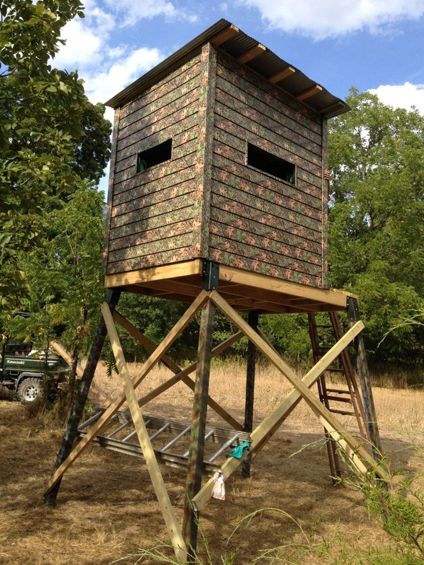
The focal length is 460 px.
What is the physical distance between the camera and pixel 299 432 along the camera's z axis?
13.0 m

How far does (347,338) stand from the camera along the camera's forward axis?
23.4 ft

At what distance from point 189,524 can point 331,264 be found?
19928 millimetres

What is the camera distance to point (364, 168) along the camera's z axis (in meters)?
29.2

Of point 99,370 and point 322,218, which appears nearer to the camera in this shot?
point 322,218

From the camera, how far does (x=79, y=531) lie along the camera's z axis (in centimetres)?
554

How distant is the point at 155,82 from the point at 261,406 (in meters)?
12.3

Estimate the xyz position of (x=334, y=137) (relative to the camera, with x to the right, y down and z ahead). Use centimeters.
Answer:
(749, -884, 2828)

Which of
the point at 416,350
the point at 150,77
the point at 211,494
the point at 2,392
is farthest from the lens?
the point at 416,350

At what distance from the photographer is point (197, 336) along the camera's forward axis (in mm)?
32969

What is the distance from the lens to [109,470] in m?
8.44

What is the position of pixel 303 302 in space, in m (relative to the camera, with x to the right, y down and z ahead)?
(1.49, 0.32, 7.57)

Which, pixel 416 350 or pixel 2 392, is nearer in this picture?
pixel 2 392

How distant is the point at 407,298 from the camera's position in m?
21.5

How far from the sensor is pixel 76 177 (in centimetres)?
692

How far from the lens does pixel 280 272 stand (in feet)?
21.6

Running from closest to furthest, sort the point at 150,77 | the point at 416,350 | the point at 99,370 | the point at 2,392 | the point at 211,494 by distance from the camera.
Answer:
1. the point at 211,494
2. the point at 150,77
3. the point at 2,392
4. the point at 99,370
5. the point at 416,350

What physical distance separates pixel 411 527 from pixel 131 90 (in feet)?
23.0

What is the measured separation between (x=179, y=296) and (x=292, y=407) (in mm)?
2774

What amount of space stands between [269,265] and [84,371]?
10.5 ft

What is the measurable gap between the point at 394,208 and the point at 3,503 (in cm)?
2257

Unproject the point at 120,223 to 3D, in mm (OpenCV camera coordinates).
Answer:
(-1408, -906, 7129)

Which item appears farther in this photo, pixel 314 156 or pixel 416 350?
pixel 416 350
